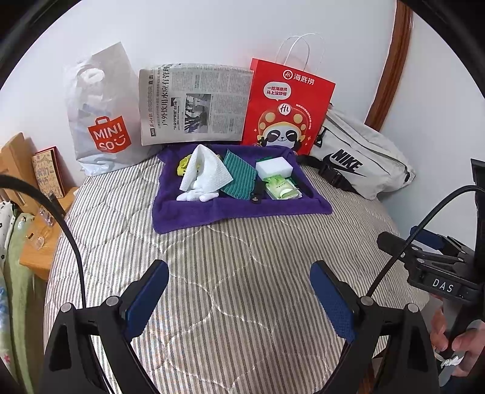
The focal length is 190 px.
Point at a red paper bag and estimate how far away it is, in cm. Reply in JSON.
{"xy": [288, 109], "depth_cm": 43.2}
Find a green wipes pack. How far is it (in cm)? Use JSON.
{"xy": [280, 188], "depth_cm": 39.0}
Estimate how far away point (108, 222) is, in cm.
30.4
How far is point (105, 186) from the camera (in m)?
0.359
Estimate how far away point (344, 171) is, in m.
0.491
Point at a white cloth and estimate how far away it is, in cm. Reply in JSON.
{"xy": [206, 173], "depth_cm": 34.6}
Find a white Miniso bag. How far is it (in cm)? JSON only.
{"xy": [100, 115], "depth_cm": 25.4}
